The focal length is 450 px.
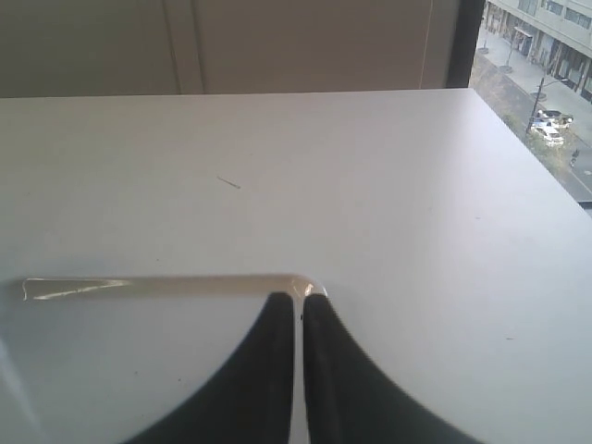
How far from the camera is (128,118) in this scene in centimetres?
65.6

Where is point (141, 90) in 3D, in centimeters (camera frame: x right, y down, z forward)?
(-28.4, -20.4, 85.0)

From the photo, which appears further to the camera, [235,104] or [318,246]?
[235,104]

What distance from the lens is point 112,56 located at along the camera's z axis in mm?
811

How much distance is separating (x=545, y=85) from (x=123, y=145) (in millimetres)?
2024

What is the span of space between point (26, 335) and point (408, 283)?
0.940 feet

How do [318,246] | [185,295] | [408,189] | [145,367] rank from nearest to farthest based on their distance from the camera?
[145,367], [185,295], [318,246], [408,189]

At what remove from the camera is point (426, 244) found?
1.329ft

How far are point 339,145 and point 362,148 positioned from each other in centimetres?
2.8

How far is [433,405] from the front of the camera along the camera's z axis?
27.8 centimetres

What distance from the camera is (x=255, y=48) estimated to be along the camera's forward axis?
0.810 meters

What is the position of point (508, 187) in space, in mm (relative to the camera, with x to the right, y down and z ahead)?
(223, -13, 481)

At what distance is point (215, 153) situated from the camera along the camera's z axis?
56.2cm

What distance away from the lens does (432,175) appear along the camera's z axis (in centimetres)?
50.6

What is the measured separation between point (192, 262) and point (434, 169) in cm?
28.8

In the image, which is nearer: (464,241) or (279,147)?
(464,241)

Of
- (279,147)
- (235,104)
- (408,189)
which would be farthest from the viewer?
(235,104)

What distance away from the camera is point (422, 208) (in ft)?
1.482

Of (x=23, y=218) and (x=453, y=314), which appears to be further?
(x=23, y=218)

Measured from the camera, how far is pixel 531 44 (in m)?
2.097

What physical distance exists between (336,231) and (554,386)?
0.204 meters

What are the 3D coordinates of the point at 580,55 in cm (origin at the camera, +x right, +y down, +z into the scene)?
(116.4, -59.2, 187.7)

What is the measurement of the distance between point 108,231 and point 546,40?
2165 millimetres
